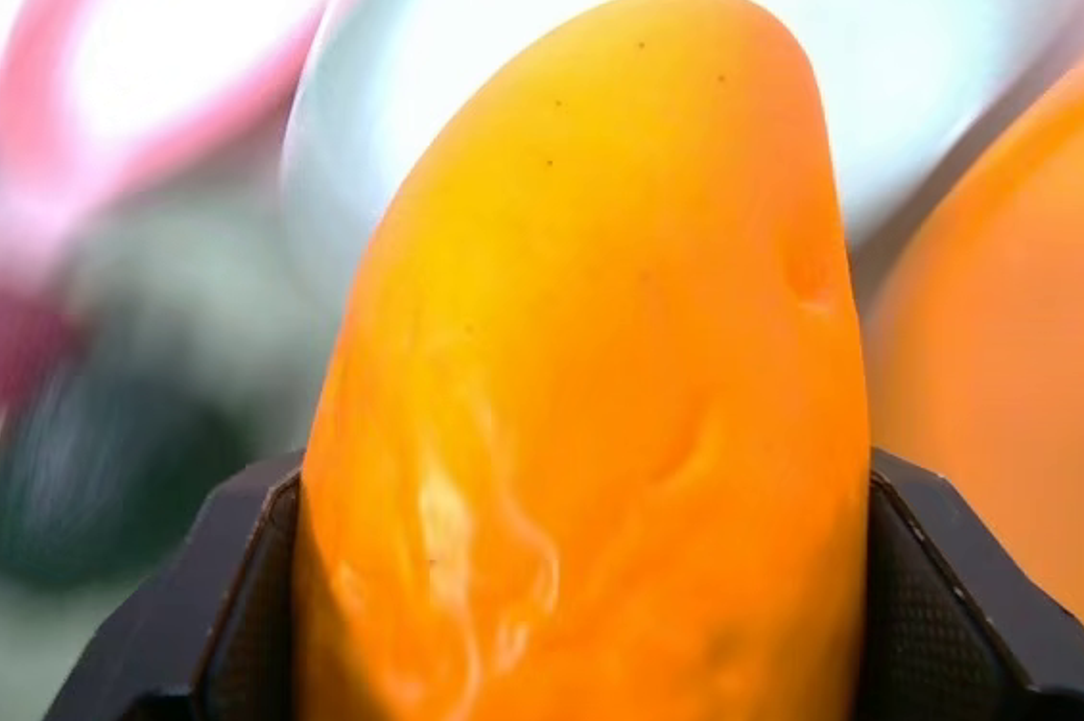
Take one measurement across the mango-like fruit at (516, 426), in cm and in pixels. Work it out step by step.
Actual size ≈ 5.5 cm
Opposite edges: (315, 426), (866, 426)
Size in the image = 866 − 315 = 551 px
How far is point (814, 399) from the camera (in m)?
0.07
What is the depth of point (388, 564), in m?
0.06
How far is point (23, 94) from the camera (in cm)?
33.3
